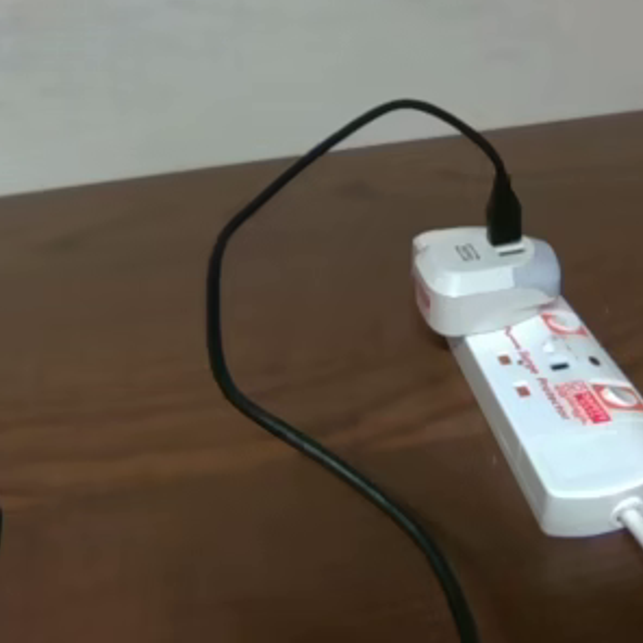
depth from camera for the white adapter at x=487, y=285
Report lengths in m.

0.333 meters

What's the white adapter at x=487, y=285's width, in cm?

4.3 centimeters

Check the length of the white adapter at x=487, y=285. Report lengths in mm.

69 millimeters

